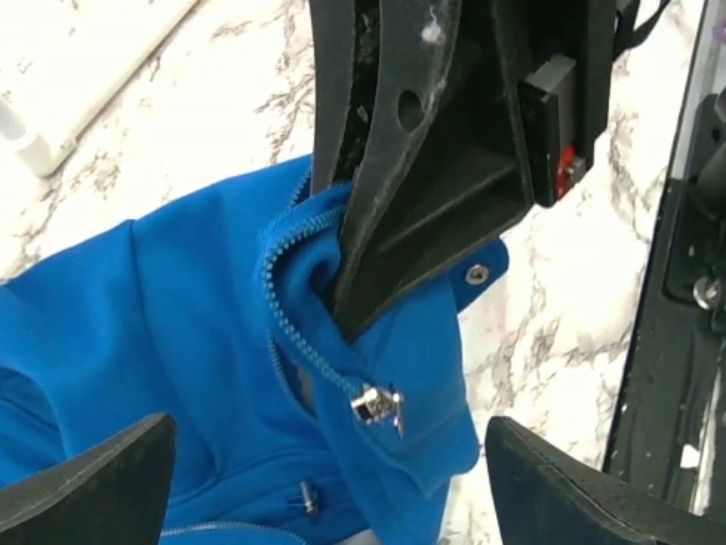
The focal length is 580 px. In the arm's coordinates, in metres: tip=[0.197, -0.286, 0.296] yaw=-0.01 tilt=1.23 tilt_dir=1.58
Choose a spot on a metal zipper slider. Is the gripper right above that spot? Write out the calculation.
Metal zipper slider: pixel (378, 405)
Where the gripper would land: (373, 520)
Gap right in the image ≈ 0.013 m
Gap up in the image ≈ 0.011 m
Image right, in the arm's axes = (cos(yaw), sin(yaw)) = (cos(-0.01), sin(-0.01)) = (1.000, -0.010)
Image up, in the arm's axes = (-sin(yaw), cos(yaw)) = (0.010, 1.000)
Move = gap right · image right + gap up · image up = 0.013 · (1.000, -0.010) + 0.011 · (0.010, 1.000) = (0.013, 0.011) m
New position = tip + move = (0.197, -0.286) + (0.013, 0.011) = (0.210, -0.275) m
Length of the move = √(0.013² + 0.011²) = 0.017 m
Lined up (within 0.02 m)? 0.017 < 0.02, so yes
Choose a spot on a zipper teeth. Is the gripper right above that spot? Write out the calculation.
Zipper teeth: pixel (200, 526)
Where the gripper would land: (373, 520)
Gap right in the image ≈ -0.098 m
Gap up in the image ≈ -0.009 m
Image right, in the arm's axes = (cos(yaw), sin(yaw)) = (cos(-0.01), sin(-0.01)) = (1.000, -0.010)
Image up, in the arm's axes = (-sin(yaw), cos(yaw)) = (0.010, 1.000)
Move = gap right · image right + gap up · image up = -0.098 · (1.000, -0.010) + (-0.009) · (0.010, 1.000) = (-0.098, -0.008) m
New position = tip + move = (0.197, -0.286) + (-0.098, -0.008) = (0.099, -0.294) m
Length of the move = √((-0.098)² + (-0.008)²) = 0.098 m
Lined up (within 0.02 m)? 0.098 ≥ 0.02, so no
